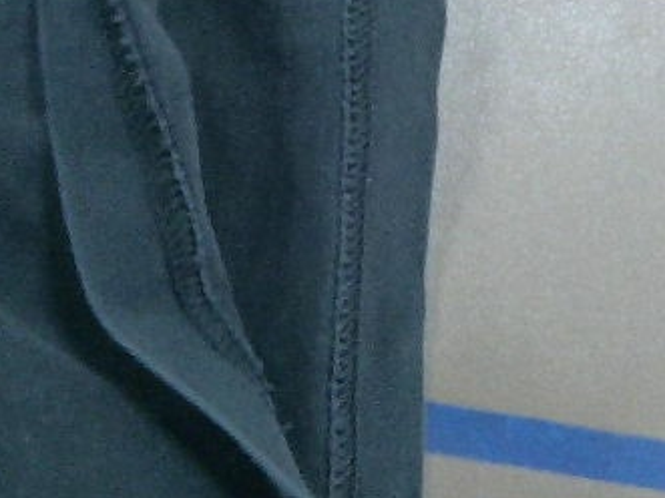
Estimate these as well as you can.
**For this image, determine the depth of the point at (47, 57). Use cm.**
The point at (47, 57) sits about 19.1 centimeters away.

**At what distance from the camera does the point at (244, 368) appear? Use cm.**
It's about 18.8 centimeters away.

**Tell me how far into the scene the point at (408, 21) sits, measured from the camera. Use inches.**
Close to 7.4 inches.

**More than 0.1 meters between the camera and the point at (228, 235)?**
Yep.

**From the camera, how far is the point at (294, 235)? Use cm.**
Close to 18.9 centimeters.

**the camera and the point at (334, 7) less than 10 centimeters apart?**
Nope.

